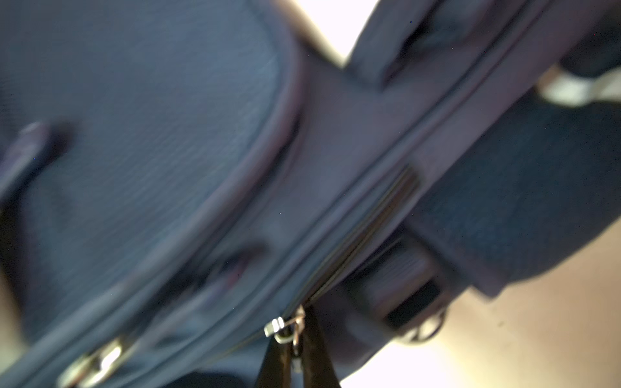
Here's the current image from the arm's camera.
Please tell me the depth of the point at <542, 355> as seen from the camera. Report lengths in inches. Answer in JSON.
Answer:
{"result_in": 4.5}
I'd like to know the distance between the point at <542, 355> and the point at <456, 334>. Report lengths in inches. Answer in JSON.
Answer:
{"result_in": 1.5}
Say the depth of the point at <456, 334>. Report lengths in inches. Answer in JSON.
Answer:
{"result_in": 5.0}
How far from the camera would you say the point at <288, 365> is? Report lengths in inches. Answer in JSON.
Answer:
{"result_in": 2.6}
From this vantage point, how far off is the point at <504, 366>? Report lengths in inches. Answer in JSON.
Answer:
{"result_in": 4.7}
